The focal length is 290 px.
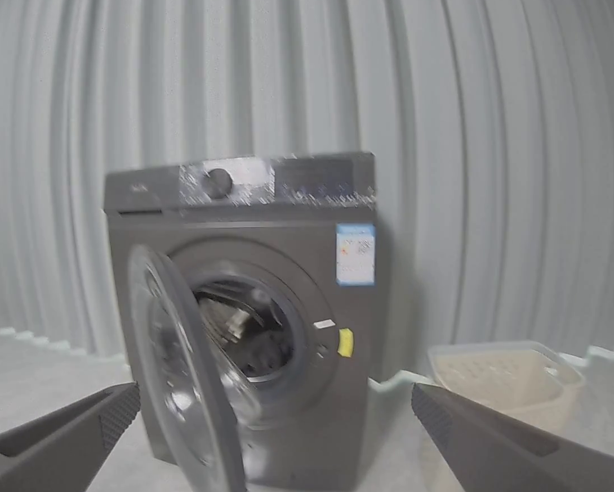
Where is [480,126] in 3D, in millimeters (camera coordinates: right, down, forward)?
(673, -446, 997)

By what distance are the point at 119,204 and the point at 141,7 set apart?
1.053 metres

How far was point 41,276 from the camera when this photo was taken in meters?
1.172

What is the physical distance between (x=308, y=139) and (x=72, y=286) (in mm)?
1278

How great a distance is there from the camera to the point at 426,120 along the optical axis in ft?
3.339

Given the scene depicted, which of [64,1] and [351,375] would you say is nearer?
[351,375]

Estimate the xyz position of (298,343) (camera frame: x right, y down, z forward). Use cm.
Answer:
(-1.5, 20.1, 58.6)

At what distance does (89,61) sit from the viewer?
100.1 cm

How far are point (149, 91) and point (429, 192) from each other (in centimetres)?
121.1

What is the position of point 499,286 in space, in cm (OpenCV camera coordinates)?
(79.9, 16.7, 110.5)

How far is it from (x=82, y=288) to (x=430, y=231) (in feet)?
5.156

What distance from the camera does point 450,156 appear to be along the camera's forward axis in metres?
1.025

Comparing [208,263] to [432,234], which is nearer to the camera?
[208,263]

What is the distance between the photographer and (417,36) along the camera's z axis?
94.8cm

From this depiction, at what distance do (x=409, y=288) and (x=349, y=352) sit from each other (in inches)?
24.91

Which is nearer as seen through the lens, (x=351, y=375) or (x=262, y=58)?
(x=351, y=375)

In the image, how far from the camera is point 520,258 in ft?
3.548

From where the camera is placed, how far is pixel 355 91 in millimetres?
1024

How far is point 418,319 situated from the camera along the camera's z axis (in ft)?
3.788

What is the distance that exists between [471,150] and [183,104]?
113.0cm

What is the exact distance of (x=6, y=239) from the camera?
1.172 m
